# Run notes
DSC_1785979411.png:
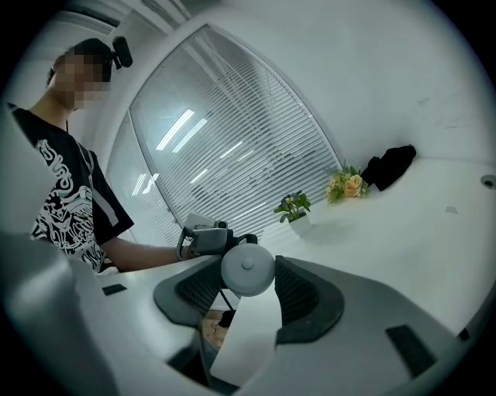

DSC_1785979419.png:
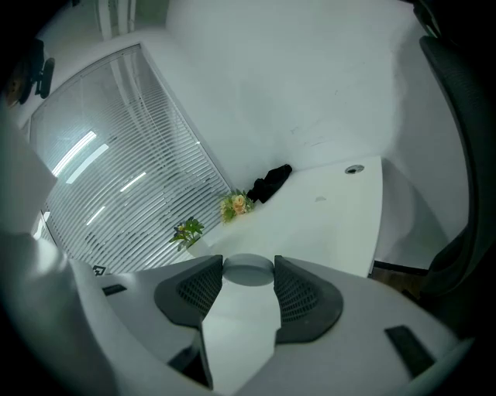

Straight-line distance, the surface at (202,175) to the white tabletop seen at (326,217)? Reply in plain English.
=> That's roughly 61 cm.
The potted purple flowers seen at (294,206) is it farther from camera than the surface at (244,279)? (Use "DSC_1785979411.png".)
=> Yes.
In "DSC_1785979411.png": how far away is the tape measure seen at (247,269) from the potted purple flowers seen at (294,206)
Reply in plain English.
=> approx 31 cm
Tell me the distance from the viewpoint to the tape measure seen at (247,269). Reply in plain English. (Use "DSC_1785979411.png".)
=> Depth: 9 cm.
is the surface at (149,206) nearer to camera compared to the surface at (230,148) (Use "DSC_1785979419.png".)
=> Yes.
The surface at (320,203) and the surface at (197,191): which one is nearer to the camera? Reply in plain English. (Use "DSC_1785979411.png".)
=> The surface at (320,203) is nearer the lens.
